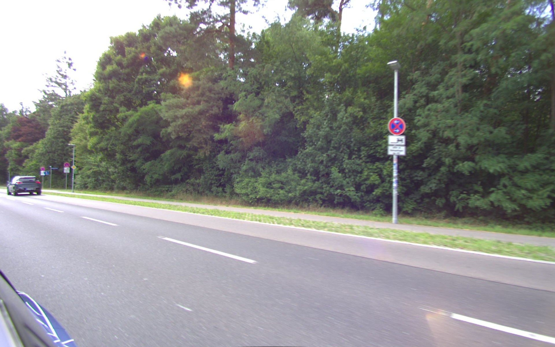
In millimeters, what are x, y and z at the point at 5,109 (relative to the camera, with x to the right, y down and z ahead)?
(-65796, -15110, 70850)

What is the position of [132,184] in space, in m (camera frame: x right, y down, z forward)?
(-14.52, 1.24, 29.79)

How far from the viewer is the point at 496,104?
1029 centimetres

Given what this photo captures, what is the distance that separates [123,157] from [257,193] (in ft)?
50.6

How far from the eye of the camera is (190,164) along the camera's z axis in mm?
22733

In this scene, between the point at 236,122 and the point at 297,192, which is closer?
the point at 297,192

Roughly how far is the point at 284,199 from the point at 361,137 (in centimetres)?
494

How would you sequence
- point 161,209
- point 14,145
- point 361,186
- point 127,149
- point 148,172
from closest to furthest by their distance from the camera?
point 161,209, point 361,186, point 148,172, point 127,149, point 14,145

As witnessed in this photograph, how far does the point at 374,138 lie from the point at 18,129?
7369 cm

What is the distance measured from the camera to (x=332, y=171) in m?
14.9

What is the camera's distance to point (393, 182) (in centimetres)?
1270

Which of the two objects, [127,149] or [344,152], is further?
[127,149]

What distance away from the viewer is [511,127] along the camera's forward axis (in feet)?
37.6

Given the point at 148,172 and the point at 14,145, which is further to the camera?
the point at 14,145

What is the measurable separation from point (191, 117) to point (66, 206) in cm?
859

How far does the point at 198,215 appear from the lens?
10.9 m

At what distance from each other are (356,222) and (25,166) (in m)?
60.9

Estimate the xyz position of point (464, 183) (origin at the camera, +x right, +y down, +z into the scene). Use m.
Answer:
(7.94, 0.44, 11.99)

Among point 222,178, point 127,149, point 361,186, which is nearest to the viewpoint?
point 361,186

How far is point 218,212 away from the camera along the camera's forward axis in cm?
1204

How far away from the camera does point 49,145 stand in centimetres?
4480

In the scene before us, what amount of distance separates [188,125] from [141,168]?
9.11m

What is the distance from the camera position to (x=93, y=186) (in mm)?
34488
